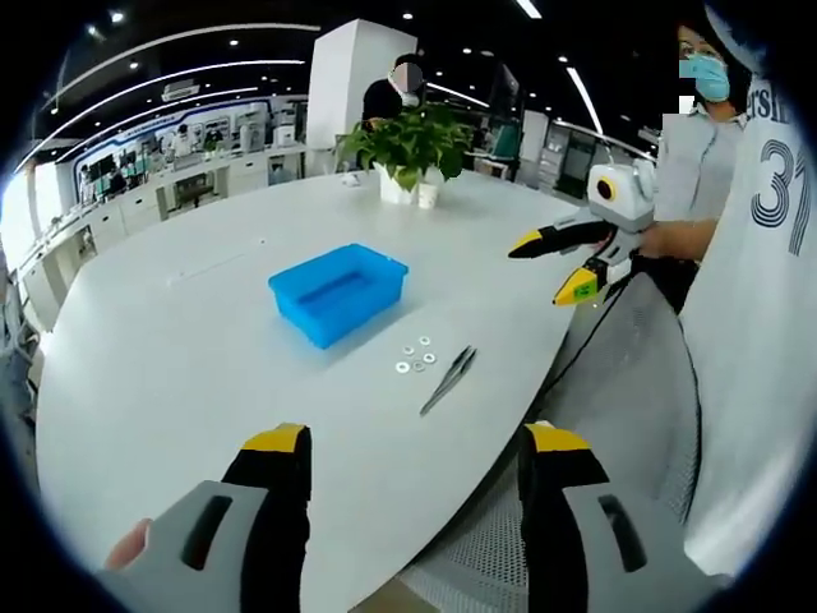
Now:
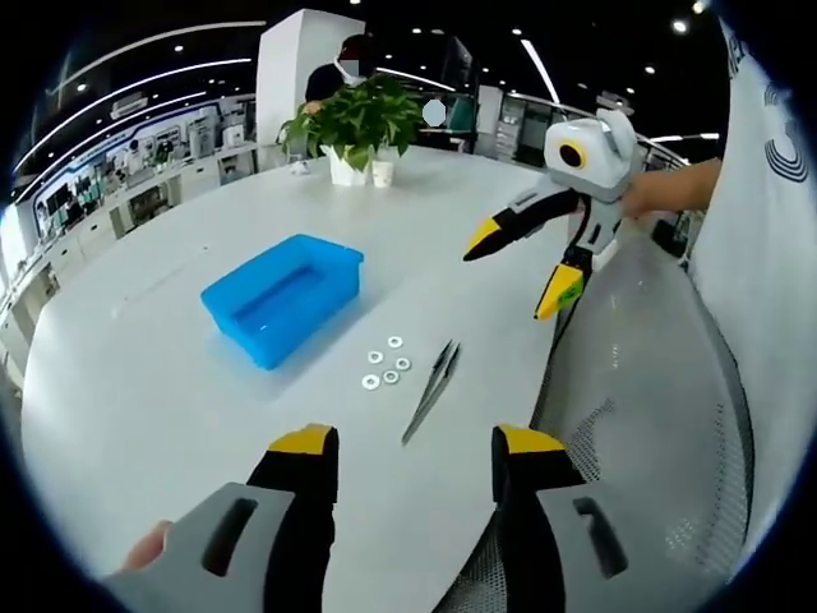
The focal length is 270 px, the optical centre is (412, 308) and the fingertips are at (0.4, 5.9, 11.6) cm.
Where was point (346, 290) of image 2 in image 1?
[390, 295]
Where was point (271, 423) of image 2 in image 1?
[319, 393]
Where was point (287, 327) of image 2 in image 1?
[341, 316]
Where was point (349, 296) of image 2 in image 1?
[392, 301]
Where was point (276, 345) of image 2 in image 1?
[331, 330]
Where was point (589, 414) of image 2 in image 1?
[576, 415]
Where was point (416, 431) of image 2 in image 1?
[432, 408]
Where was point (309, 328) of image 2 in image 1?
[358, 320]
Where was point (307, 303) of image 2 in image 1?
[357, 300]
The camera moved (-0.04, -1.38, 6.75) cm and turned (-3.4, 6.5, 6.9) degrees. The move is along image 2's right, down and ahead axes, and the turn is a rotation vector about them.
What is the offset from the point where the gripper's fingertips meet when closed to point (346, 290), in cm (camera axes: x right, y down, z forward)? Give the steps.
In image 1: (390, 295)
Lens distortion: too large to triangulate
Depth by eye ≈ 30.7 cm
Right of the camera ≈ -7.7 cm
Down from the camera ≈ -2.1 cm
From the fingertips = (right, down, depth) - fingertips = (-7.7, -2.1, 30.7) - (0.4, 5.9, 11.6) = (-8.1, -8.0, 19.1) cm
Would closing now pinch that exact spot? no
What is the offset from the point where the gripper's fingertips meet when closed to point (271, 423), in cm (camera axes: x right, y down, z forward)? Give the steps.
In image 1: (319, 393)
Lens distortion: too large to triangulate
Depth by eye ≈ 19.4 cm
Right of the camera ≈ -12.2 cm
Down from the camera ≈ 9.8 cm
From the fingertips = (right, down, depth) - fingertips = (-12.2, 9.8, 19.4) - (0.4, 5.9, 11.6) = (-12.6, 3.9, 7.8) cm
Would closing now pinch that exact spot? no
